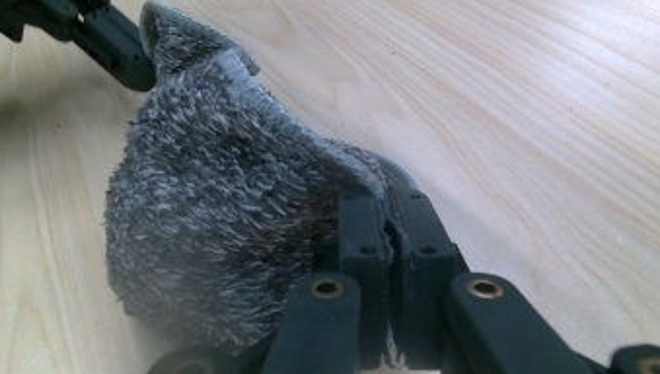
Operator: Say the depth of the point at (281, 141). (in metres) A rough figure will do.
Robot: 0.11 m
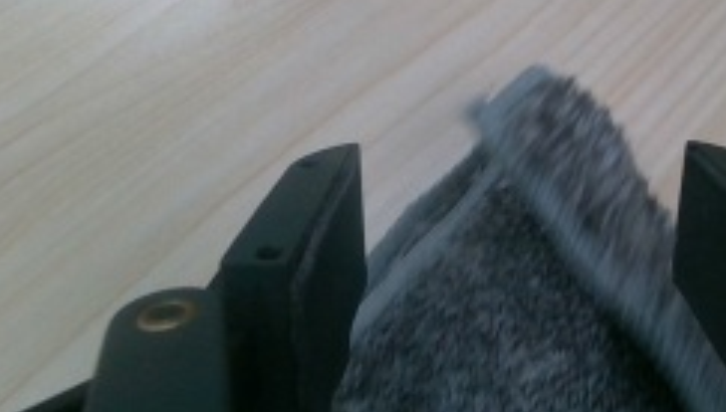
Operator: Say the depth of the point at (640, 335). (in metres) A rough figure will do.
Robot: 0.14 m
